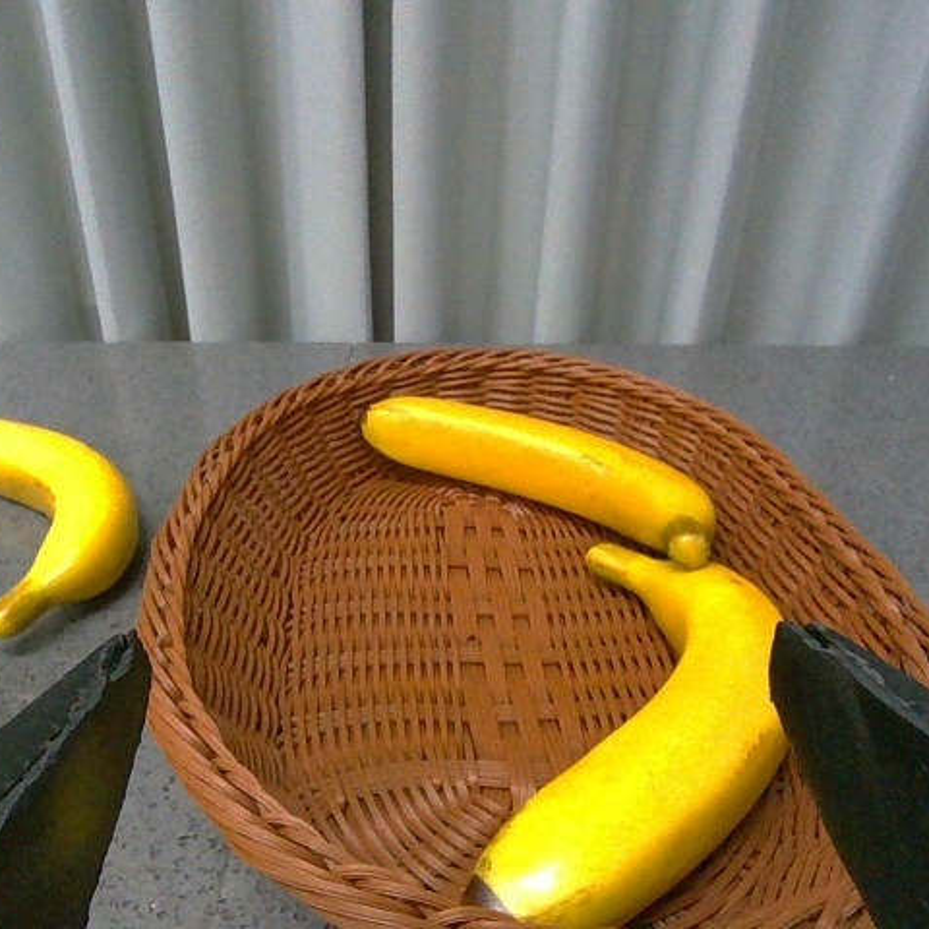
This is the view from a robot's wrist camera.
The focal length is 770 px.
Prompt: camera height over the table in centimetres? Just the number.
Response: 22.9

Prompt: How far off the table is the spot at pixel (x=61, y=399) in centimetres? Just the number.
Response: 0.0

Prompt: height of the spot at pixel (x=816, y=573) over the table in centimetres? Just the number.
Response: 5.1

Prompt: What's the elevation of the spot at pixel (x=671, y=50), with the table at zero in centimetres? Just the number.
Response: 21.1

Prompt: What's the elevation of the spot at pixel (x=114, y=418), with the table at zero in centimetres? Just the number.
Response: 0.0

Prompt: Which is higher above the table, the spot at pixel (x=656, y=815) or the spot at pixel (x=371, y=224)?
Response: spot at pixel (x=371, y=224)

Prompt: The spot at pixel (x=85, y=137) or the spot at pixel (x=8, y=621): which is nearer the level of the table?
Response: spot at pixel (x=8, y=621)

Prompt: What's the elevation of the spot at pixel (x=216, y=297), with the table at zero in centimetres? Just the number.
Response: 3.3

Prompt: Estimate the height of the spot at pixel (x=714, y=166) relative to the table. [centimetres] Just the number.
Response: 13.4

